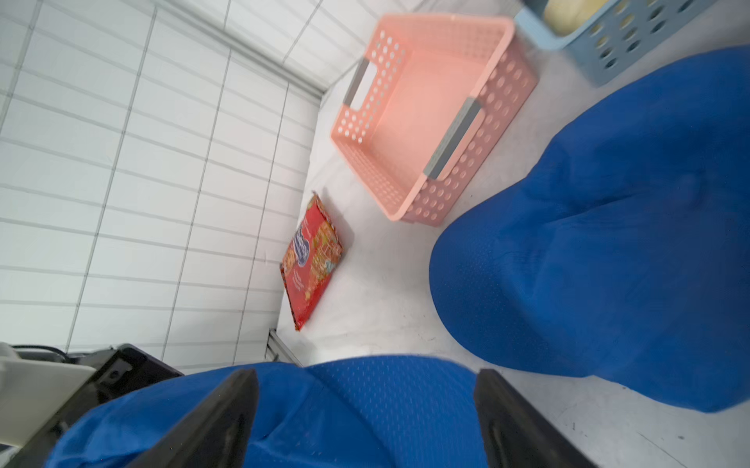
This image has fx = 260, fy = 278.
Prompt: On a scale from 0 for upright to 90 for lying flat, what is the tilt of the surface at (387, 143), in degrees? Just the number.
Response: 90

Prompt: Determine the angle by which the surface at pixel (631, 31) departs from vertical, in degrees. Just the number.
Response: 4

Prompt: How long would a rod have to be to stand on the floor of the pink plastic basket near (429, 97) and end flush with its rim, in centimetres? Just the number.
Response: 8.3

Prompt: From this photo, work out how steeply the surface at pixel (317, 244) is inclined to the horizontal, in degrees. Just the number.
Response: 8

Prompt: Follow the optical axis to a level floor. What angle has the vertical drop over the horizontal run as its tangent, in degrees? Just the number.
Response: 37

